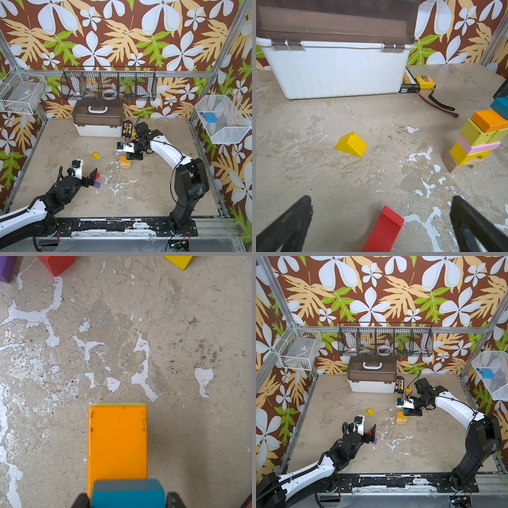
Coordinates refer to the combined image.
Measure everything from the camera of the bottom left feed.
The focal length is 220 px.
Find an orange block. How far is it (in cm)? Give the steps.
Location: (117, 441)
Endpoints: (88, 451), (147, 451)
Apparent span = 147 - 88 = 59 px
Real span ≈ 2.8 cm
Distance from the camera = focal length * real span / apparent span = 220 * 2.8 / 59 = 10.4 cm
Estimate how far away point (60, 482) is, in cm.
21.3
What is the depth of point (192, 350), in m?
0.239
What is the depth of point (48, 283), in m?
0.230
